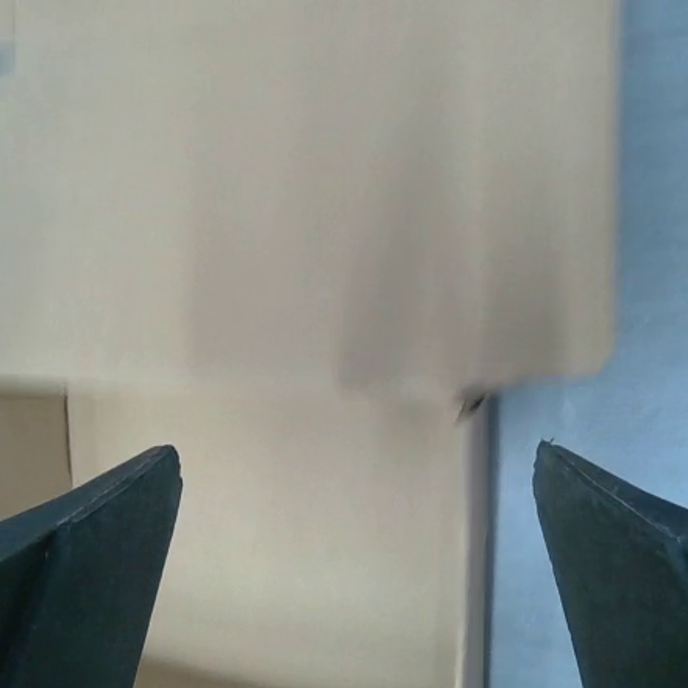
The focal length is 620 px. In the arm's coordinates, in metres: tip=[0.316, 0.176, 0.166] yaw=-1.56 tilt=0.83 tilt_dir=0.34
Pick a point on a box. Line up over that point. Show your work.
Box: pixel (322, 609)
Going straight down, the gripper lands at: (442, 401)
Offset right in the image ~ -0.077 m
Offset up in the image ~ -0.126 m
Image right, in the arm's axes = (cos(yaw), sin(yaw)) = (cos(-1.56), sin(-1.56)) = (0.011, -1.000)
Image up, in the arm's axes = (-sin(yaw), cos(yaw)) = (1.000, 0.011)
Move = offset right * image right + offset up * image up = -0.077 * (0.011, -1.000) + (-0.126) * (1.000, 0.011) = (-0.127, 0.076) m
Goal = tip + move = (0.316, 0.176) + (-0.127, 0.076) = (0.189, 0.252) m
Length of the move = sqrt((-0.127)**2 + 0.076**2) = 0.148 m
Lined up before the move (within 0.02 m)? 0.148 >= 0.02, so no
